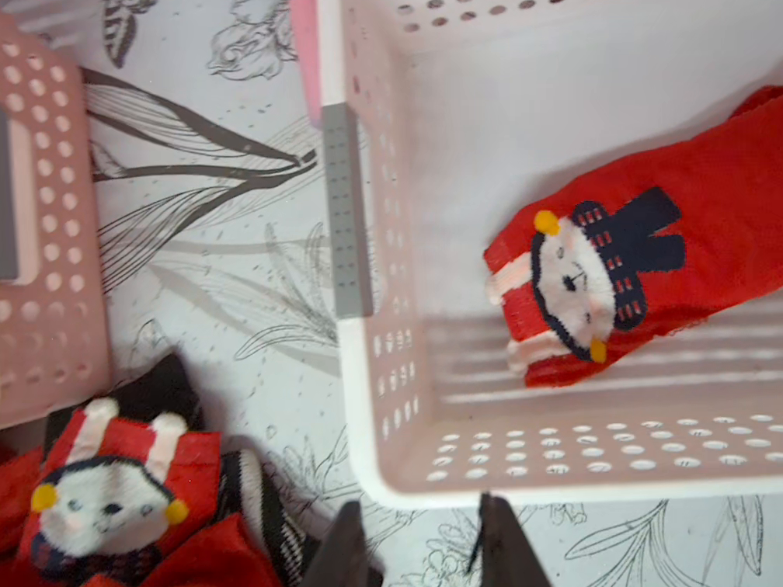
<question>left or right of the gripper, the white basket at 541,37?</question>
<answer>right</answer>
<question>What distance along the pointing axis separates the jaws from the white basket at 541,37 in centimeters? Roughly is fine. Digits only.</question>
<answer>23</answer>
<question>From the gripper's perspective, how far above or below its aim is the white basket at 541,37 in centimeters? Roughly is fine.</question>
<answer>up: 5</answer>
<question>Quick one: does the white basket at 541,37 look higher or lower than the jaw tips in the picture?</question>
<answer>higher</answer>
